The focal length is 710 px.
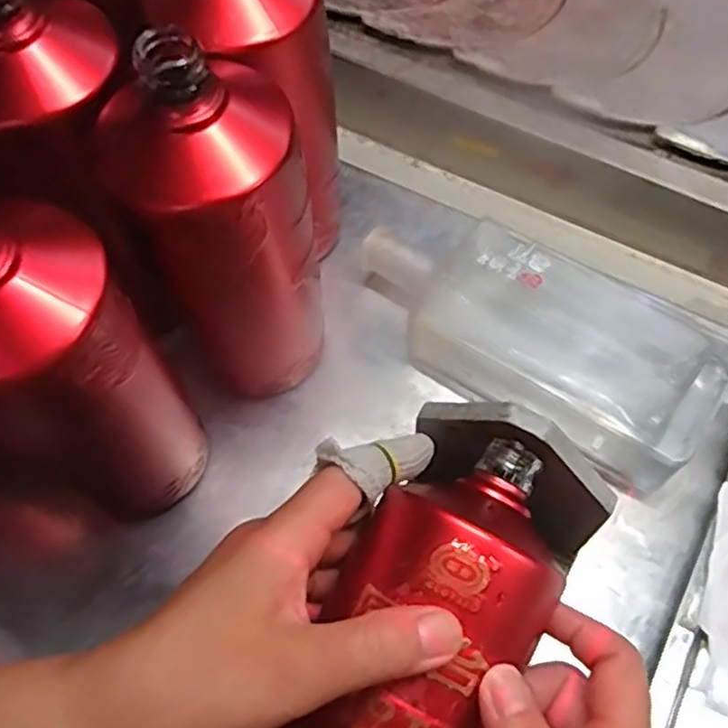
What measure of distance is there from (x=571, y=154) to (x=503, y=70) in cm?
9.6

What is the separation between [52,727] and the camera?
223 mm

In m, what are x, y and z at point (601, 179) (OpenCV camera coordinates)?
(0.160, -0.123, 0.478)

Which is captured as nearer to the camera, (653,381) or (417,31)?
(653,381)

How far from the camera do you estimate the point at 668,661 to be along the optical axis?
1.124ft

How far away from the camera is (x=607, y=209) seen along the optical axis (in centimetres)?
49.8

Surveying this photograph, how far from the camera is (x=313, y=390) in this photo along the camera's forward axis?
1.483 feet

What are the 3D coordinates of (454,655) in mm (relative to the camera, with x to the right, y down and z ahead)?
(32, 102, 240)

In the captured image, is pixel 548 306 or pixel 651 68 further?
pixel 651 68

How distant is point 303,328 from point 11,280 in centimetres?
16.6

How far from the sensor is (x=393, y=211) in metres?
0.508

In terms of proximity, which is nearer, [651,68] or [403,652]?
[403,652]

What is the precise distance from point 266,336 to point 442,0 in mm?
346

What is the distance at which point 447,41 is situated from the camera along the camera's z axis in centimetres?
54.3

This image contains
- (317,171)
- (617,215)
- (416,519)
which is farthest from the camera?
(617,215)

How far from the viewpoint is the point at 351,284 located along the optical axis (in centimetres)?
48.8

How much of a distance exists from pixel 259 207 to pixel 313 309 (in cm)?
10.0

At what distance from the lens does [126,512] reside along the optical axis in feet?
1.337

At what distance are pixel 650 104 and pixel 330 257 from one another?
0.828 feet

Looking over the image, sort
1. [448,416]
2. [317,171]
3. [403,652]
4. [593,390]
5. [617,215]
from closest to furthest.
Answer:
[403,652]
[448,416]
[593,390]
[317,171]
[617,215]

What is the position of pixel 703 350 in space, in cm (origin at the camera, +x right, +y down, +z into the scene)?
(19.2, -0.7, 39.2)

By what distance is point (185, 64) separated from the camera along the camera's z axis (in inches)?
10.56

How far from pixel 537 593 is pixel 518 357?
159 millimetres
